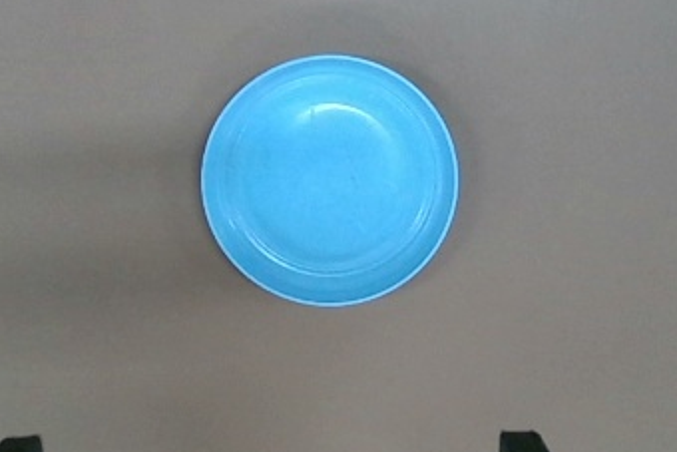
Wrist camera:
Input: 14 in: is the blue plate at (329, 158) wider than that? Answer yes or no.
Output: no
